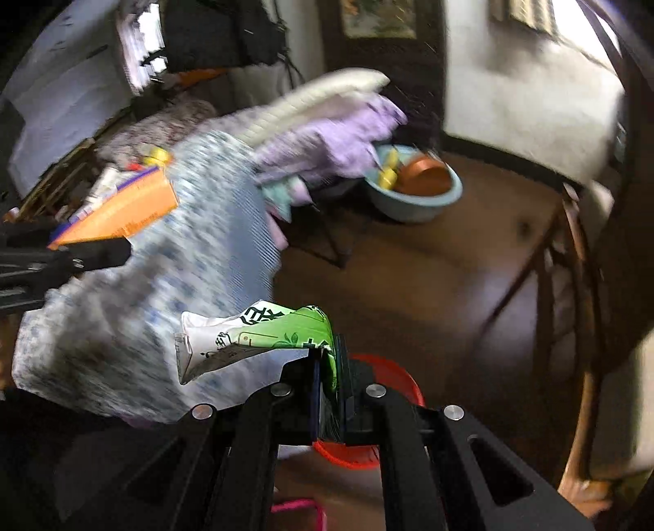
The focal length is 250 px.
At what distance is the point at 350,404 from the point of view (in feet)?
0.233

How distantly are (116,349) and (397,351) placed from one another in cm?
60.7

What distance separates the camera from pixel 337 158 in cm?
49.0

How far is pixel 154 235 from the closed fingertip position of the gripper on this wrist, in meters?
0.227

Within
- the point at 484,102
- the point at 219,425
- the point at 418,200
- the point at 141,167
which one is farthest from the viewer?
the point at 484,102

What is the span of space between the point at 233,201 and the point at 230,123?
1040 mm

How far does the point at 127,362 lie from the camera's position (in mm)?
155

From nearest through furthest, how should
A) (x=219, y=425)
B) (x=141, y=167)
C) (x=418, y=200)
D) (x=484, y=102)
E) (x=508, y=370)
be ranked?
(x=219, y=425)
(x=141, y=167)
(x=508, y=370)
(x=418, y=200)
(x=484, y=102)

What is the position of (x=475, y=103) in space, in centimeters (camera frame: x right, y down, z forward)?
(76.8, -91.3, 90.3)

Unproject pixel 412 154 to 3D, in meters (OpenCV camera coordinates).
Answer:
(0.333, -0.494, 0.876)

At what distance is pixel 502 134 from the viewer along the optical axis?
3.117 feet

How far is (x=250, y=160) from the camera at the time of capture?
0.564m

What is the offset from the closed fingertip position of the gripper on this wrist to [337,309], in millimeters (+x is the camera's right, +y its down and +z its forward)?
(24, 53, 589)

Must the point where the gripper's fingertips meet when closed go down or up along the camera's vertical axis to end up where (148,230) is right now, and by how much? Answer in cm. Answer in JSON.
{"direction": "up", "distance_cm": 9.1}

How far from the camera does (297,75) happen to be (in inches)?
43.18

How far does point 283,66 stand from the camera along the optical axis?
3.278 ft

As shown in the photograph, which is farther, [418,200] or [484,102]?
[484,102]

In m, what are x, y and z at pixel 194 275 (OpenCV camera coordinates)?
(-0.140, -0.003, 0.239)

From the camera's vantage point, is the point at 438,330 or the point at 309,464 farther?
the point at 438,330

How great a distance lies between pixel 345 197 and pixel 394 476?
106.2 centimetres

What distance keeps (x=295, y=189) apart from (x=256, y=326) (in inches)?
21.58

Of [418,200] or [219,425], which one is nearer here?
[219,425]

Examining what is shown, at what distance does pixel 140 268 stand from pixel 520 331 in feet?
2.848

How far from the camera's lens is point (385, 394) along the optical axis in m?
0.072

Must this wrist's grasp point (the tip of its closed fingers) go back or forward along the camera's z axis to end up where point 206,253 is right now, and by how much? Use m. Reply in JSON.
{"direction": "forward", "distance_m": 0.150}

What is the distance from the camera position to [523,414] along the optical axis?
0.441 metres

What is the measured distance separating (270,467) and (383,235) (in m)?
0.875
